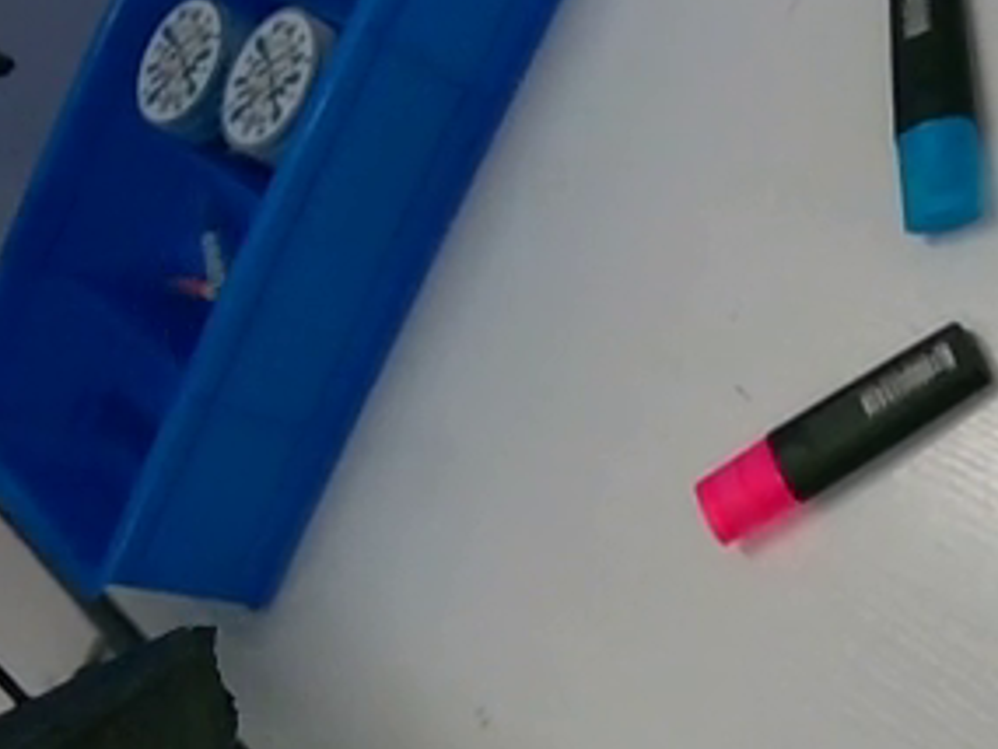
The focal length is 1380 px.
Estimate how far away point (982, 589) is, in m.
0.41
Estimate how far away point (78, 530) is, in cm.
59.3
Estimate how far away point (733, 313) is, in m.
0.49
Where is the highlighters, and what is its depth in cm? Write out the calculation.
Pixel: (842, 432)
Edges: (708, 523), (980, 343)
Size in pixels = √((980 − 708)² + (523 − 343)²) = 326 px
Actual size ≈ 10.6 cm
Distance from the camera = focal length × actual size / size in pixels = 1380 × 10.6 / 326 = 44.9 cm
